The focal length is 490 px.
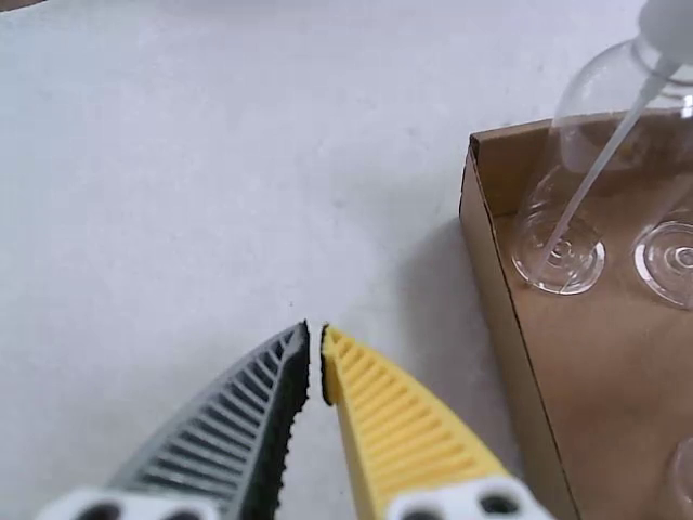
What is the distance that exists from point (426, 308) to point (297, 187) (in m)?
0.07

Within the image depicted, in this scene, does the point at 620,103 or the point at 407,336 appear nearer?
the point at 620,103

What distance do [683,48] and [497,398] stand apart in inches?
4.55

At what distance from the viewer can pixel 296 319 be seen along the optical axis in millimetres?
185

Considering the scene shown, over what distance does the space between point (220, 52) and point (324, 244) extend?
0.12 metres

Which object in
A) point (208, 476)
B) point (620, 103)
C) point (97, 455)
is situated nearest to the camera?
point (208, 476)

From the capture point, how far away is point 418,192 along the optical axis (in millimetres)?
204

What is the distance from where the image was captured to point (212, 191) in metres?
0.21

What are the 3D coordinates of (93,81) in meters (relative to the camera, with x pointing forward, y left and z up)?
(0.240, 0.117, 0.084)

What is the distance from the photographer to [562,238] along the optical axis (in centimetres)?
18.7

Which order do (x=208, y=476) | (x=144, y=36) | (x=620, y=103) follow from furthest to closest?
(x=144, y=36) → (x=620, y=103) → (x=208, y=476)

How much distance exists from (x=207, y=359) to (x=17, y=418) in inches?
2.77

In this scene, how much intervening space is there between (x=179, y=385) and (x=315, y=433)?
53 millimetres

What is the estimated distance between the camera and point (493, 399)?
0.17 m

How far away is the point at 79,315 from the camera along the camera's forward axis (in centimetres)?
19.2

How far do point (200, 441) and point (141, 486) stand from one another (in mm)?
13

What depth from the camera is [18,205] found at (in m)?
0.21

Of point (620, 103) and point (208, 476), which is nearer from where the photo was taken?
point (208, 476)

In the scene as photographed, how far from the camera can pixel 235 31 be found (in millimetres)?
248

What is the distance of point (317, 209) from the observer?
20.4 centimetres

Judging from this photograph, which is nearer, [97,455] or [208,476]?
[208,476]

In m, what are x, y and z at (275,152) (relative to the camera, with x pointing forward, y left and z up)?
(0.217, 0.026, 0.045)

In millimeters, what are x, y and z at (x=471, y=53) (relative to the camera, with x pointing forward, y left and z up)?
(232, -64, 94)
